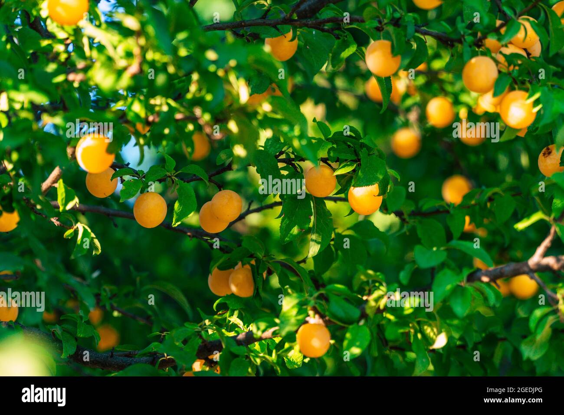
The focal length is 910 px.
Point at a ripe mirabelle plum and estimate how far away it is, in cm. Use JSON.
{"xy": [93, 153], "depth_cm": 66.6}
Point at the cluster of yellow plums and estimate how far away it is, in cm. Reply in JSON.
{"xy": [220, 211], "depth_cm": 77.6}
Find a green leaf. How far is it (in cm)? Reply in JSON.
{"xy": [319, 227], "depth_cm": 77.1}
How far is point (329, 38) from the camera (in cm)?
78.1
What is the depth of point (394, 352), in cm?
80.9
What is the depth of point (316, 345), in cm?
68.0
